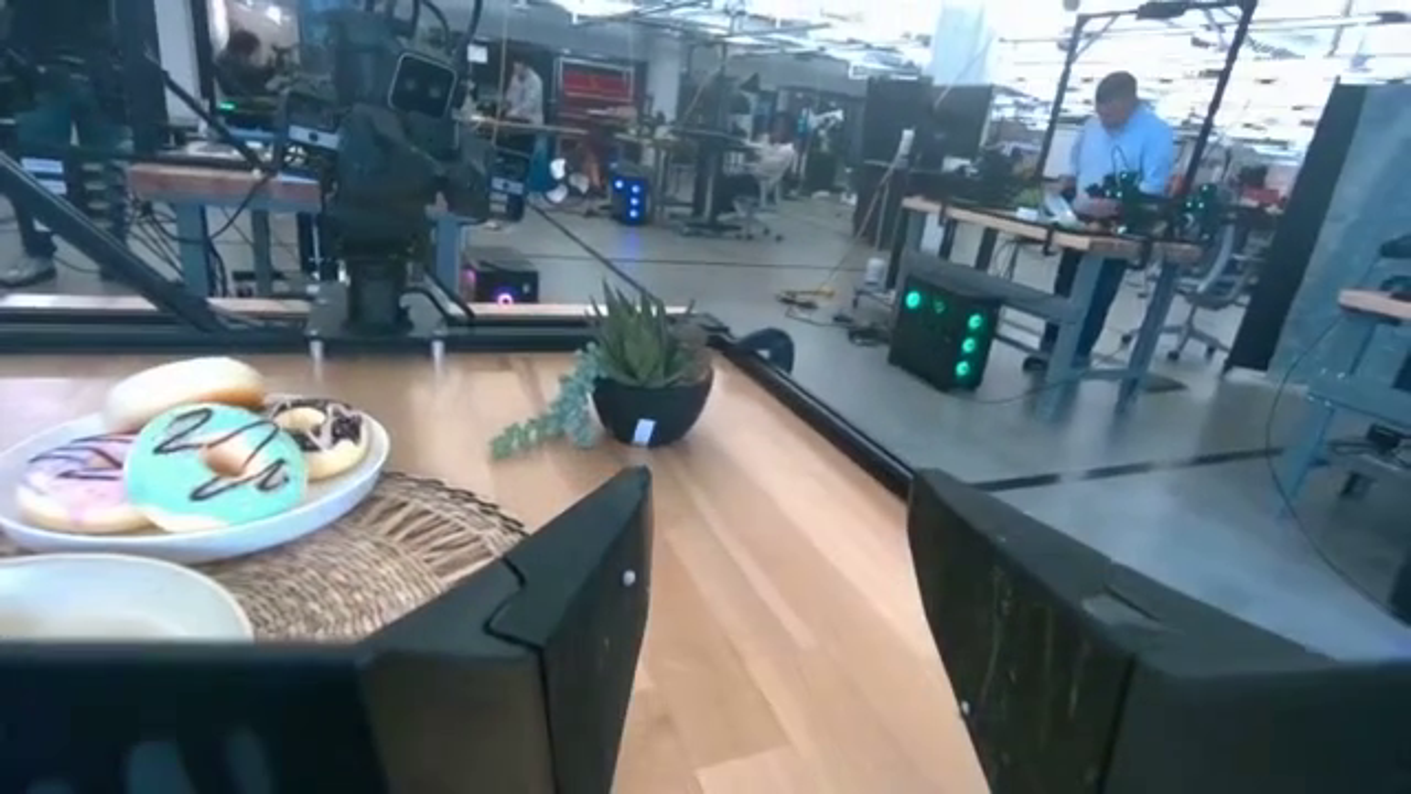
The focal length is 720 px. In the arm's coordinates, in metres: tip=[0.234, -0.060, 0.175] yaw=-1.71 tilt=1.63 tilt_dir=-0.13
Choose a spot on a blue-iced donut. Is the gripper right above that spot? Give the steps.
Blue-iced donut: at (212, 470)
Going straight down, the gripper lands: below the picture
Offset right in the picture: about -0.253 m
Offset up in the picture: about 0.238 m
Picture right, in the arm's axes = (cos(yaw), sin(yaw)) = (cos(-1.71), sin(-1.71)) = (-0.139, -0.990)
Picture up, in the arm's axes = (-sin(yaw), cos(yaw)) = (0.990, -0.139)
Move = offset right * picture right + offset up * picture up = -0.253 * (-0.139, -0.990) + 0.238 * (0.990, -0.139) = (0.271, 0.217) m
Target = tip + move = (0.234, -0.060) + (0.271, 0.217) = (0.505, 0.157) m
Distance to move = sqrt(0.271^2 + 0.217^2) = 0.347 m
Lined up (within 0.02 m)? 0.347 >= 0.02, so no
